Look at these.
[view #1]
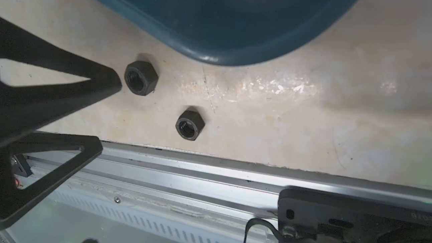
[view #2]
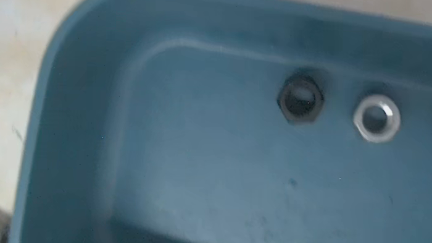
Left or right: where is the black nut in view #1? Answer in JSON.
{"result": "left"}

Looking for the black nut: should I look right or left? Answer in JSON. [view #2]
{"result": "right"}

